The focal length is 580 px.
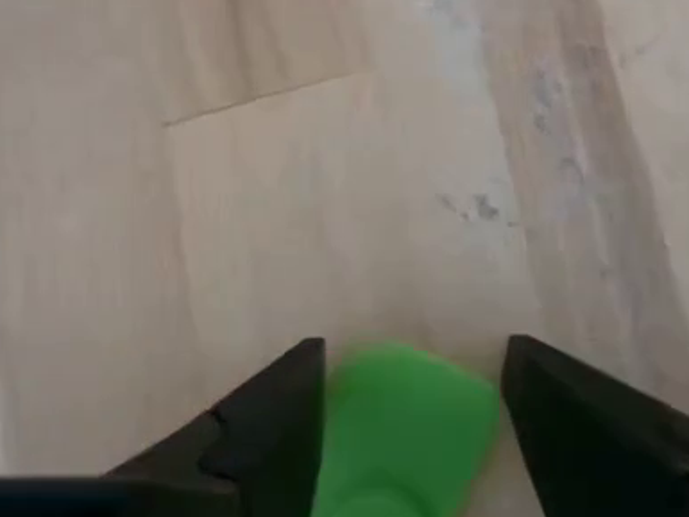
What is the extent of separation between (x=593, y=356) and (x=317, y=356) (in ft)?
0.143

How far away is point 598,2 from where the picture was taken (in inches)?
3.65

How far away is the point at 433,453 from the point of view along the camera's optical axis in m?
0.096

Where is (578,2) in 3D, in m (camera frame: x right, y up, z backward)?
(0.038, 0.042, -0.093)

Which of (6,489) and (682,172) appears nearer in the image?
(6,489)

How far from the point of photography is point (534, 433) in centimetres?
8.8

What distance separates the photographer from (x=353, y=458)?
0.097 m

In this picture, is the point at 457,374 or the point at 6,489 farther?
the point at 457,374

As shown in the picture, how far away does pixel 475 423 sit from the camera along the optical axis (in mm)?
95

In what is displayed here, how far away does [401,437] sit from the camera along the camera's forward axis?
97 millimetres

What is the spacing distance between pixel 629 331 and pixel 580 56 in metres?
0.045

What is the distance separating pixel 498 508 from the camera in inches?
3.78

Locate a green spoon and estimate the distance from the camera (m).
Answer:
(401, 455), 0.097 m

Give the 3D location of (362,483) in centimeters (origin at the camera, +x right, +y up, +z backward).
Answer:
(0.3, -3.8, -9.7)

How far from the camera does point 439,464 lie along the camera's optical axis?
9.6 cm
